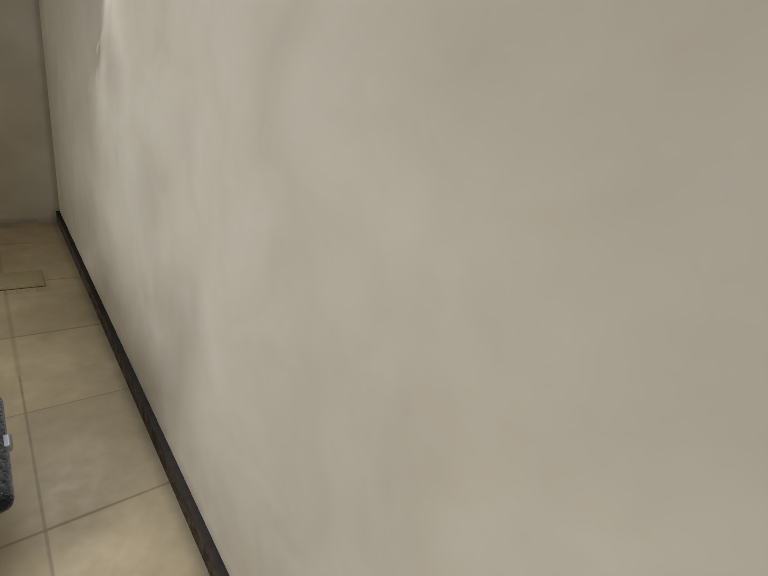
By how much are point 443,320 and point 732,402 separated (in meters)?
0.286

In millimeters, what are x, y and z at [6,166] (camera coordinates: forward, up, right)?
(3095, 860, -2671)

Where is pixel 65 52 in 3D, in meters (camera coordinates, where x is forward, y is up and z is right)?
(2.321, 1.249, -1.690)

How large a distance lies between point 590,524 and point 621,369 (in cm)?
16.5

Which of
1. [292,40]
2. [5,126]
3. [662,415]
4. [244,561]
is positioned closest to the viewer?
[662,415]

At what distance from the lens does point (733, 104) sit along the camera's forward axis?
0.308 meters

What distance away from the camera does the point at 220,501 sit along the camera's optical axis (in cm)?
129.7

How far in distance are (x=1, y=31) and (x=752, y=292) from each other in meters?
4.009

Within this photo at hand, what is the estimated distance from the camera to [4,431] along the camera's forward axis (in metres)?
1.328

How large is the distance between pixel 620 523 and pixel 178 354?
1362mm

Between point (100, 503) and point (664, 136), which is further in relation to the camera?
point (100, 503)

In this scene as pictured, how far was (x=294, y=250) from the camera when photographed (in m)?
0.790

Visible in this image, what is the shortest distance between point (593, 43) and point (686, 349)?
26.5cm

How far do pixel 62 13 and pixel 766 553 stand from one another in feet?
10.366

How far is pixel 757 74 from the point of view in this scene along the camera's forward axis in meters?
0.297

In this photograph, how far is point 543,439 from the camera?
45.6 centimetres

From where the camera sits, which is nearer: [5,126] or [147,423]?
[147,423]

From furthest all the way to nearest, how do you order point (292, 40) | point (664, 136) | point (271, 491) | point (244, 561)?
point (244, 561) > point (271, 491) > point (292, 40) > point (664, 136)

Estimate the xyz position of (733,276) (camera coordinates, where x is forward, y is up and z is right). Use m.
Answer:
(0.320, 0.008, 0.256)

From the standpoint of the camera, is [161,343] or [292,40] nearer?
[292,40]

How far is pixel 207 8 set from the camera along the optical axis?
3.071 feet

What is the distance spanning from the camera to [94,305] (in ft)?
8.231

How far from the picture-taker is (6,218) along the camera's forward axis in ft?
10.585
